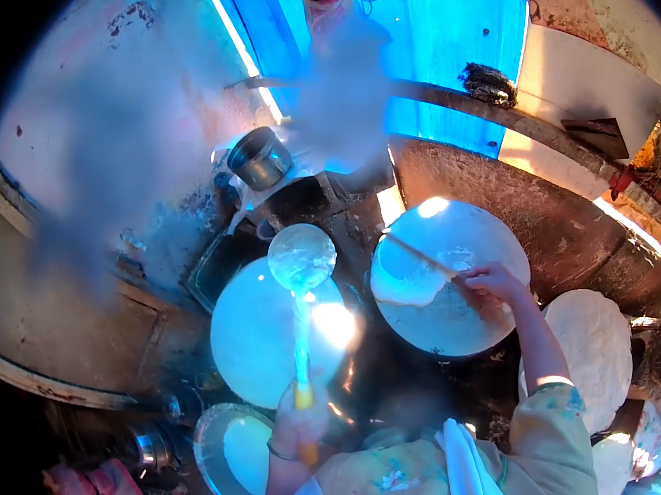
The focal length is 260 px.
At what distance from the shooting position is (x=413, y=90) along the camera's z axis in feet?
1.671

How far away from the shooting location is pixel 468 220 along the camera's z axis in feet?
1.763

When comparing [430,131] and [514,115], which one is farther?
[430,131]

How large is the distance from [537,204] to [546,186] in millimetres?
80

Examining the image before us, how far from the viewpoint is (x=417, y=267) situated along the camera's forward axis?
52.1 cm

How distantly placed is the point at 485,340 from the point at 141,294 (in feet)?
3.910

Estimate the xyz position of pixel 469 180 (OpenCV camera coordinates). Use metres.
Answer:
(0.425, -0.216, 0.690)

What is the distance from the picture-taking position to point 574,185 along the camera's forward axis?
409mm

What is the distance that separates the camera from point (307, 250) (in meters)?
0.391

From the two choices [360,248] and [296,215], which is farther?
[360,248]

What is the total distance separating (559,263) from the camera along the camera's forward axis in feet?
2.048

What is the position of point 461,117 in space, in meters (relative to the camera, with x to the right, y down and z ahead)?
(0.332, -0.352, 0.541)

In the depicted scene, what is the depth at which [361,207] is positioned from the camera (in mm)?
775

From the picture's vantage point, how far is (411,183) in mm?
918

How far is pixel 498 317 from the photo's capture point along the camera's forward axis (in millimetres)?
423

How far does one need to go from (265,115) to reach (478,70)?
882mm

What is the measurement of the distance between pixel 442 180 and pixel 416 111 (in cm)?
26.4

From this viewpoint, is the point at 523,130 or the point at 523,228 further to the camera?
the point at 523,228

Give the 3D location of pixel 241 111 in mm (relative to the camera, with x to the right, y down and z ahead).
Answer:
(-378, -562, 901)

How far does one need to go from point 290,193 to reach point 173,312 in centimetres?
84.9

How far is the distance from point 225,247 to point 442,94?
960mm
